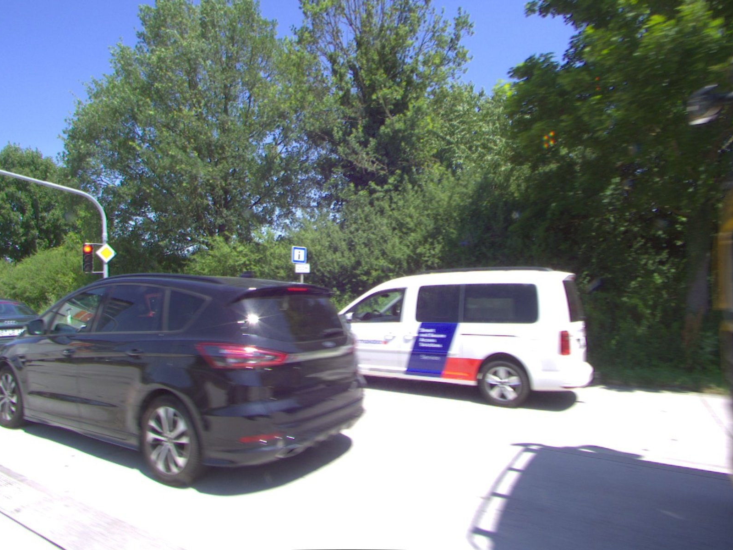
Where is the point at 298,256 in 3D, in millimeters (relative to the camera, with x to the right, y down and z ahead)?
(-1862, -471, 12278)

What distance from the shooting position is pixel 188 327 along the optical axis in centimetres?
351

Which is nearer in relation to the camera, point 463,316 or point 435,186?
point 463,316

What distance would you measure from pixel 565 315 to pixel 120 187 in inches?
876

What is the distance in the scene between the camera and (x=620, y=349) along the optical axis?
10060 mm

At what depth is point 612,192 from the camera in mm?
9971

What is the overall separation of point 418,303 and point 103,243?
852 inches

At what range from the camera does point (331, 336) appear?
3856mm

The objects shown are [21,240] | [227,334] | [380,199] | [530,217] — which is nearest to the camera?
[227,334]

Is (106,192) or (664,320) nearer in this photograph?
(664,320)

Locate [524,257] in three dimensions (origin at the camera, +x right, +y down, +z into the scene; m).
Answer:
(4.48, -0.47, 13.01)

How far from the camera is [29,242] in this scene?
1448 inches

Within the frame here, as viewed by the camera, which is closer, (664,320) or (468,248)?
(664,320)

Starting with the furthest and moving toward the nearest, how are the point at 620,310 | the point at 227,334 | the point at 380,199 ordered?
the point at 380,199 → the point at 620,310 → the point at 227,334

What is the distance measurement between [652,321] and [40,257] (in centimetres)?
3557

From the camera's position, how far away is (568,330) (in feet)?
19.2

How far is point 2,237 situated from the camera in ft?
117

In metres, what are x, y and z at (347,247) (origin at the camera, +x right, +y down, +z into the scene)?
(-0.66, -0.91, 15.60)

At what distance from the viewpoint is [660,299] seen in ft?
35.3

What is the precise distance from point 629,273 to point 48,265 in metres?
30.0

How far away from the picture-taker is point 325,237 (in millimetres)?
15847

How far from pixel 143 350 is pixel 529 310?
16.0ft

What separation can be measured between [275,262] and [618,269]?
432 inches
